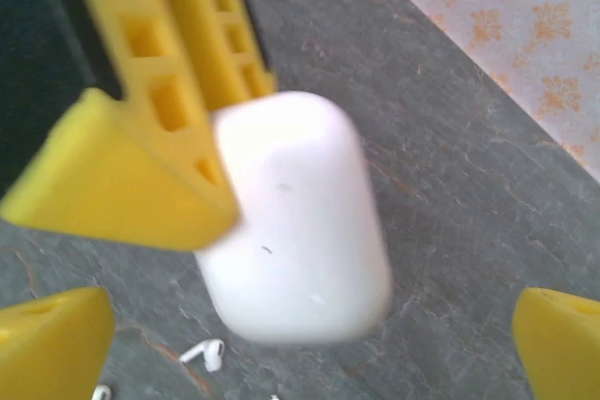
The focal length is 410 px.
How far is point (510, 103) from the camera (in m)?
0.564
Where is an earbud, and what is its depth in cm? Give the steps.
Pixel: (212, 349)
Edge pixels: (189, 350), (221, 357)
Size in pixels = sqrt((221 - 189)^2 + (357 - 350)^2) = 33 px
Real size: about 2.6 cm
Distance = focal length * real size / size in pixels = 410 * 2.6 / 33 = 32.3 cm
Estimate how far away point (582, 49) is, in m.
0.498
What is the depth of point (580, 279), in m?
0.423
